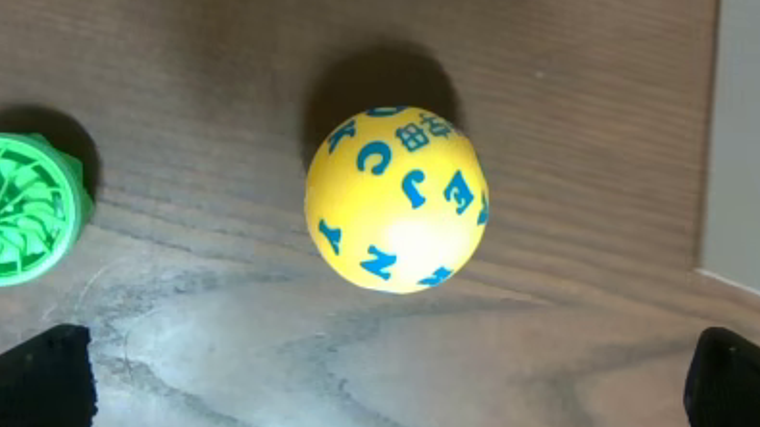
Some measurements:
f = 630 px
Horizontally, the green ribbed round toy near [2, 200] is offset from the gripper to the left.
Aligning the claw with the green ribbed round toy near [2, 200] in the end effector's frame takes 125 mm left and 36 mm down.
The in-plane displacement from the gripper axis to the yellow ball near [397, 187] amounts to 6 mm right and 27 mm down.
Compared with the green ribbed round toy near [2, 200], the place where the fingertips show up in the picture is lower.
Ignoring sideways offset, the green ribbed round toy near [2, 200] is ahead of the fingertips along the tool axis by 106 mm.
